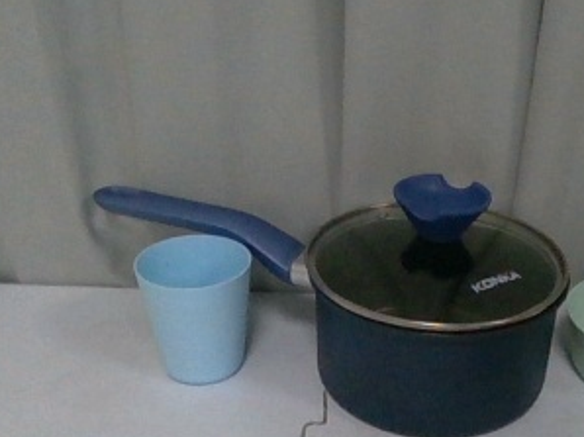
Q: Considering the gripper fingers open to 15 cm, is the light blue cup narrow enough to fit between them?
a. Yes
b. No
A: a.
Q: Horizontally speaking, does the light blue cup need to move left or right to be in the middle of the image?
a. left
b. right
A: b.
